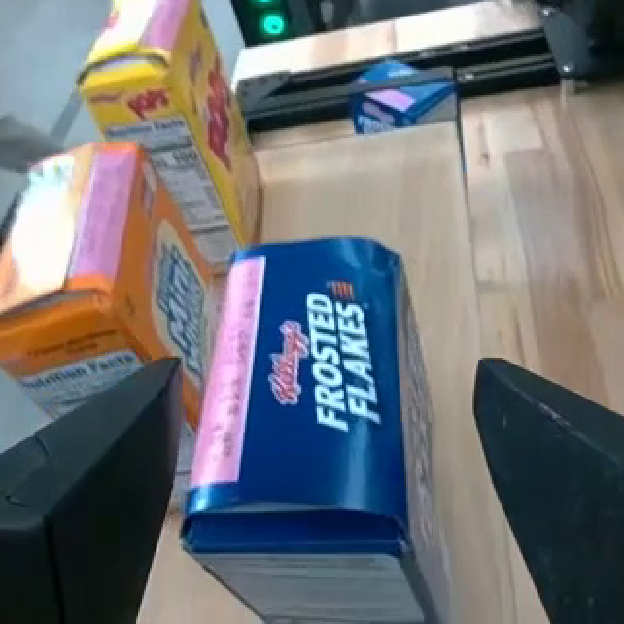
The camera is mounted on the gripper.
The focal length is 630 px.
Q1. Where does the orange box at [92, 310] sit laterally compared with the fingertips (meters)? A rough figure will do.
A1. Left by 0.06 m.

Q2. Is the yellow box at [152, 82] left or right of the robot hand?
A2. Left.

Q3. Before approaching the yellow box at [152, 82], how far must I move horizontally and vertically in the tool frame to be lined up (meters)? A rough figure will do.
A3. Left by 0.06 m, up by 0.04 m.

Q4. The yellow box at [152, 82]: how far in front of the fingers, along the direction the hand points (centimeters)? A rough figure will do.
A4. Roughly 16 cm.

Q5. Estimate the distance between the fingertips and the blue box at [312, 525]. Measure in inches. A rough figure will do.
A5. Roughly 1 in.

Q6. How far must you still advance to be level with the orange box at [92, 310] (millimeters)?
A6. Roughly 51 mm.

